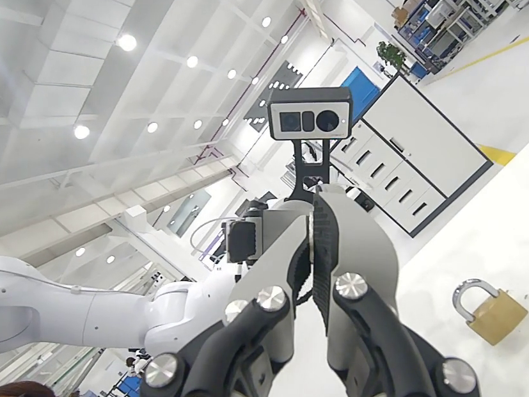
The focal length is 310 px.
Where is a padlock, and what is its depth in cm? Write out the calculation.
Position in the image: (494, 318)
Edge pixels: (469, 326), (502, 290)
Span in pixels = sqrt((502 - 469)^2 + (326 - 290)^2) = 49 px
Real span ≈ 4.5 cm
Distance = focal length * real span / span in pixels = 310 * 4.5 / 49 = 28.5 cm
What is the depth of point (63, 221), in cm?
454.6
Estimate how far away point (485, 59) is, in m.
4.210
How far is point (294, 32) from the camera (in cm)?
630.7
